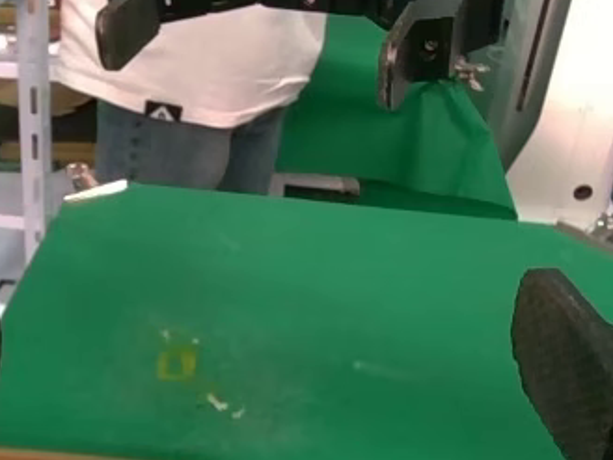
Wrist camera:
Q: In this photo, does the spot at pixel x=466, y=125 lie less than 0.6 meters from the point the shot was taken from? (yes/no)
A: No.
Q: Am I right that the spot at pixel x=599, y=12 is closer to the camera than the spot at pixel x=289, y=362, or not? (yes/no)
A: No.
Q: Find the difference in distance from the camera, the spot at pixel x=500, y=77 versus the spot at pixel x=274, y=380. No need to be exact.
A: 1.3 meters.
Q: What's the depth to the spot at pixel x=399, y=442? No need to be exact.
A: 0.6 meters.
